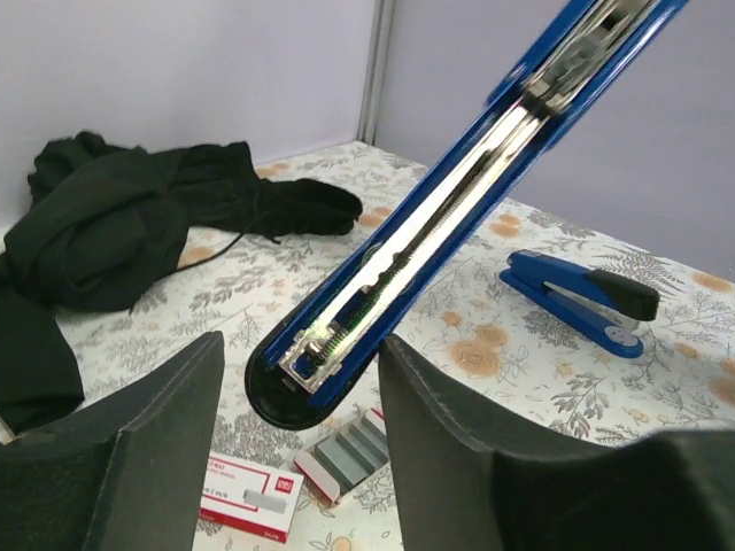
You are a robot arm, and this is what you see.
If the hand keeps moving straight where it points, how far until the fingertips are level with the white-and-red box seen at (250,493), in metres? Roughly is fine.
Around 0.01m
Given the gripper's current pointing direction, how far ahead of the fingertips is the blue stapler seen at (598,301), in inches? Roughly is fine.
Around 8in
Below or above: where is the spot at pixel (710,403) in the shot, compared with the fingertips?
Below
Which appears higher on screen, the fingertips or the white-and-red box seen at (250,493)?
The fingertips
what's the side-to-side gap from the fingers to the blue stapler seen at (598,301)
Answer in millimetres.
Right by 270mm
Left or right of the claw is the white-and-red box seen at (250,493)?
Left
